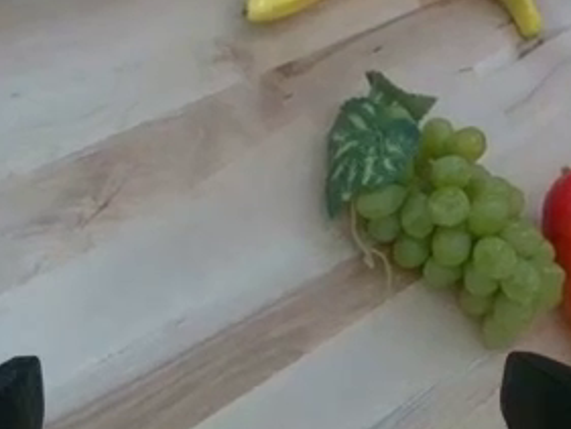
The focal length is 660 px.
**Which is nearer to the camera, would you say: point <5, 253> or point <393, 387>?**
Point <5, 253>

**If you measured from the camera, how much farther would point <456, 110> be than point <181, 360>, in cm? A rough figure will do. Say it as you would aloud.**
Eleven centimetres

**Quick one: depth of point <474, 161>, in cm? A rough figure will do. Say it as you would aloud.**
Thirty-two centimetres

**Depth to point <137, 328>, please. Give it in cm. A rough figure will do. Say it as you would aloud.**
Twenty-eight centimetres

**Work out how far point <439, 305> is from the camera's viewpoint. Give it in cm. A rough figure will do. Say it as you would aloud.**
Thirty-four centimetres

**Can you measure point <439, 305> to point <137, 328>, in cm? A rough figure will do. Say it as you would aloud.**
Fifteen centimetres

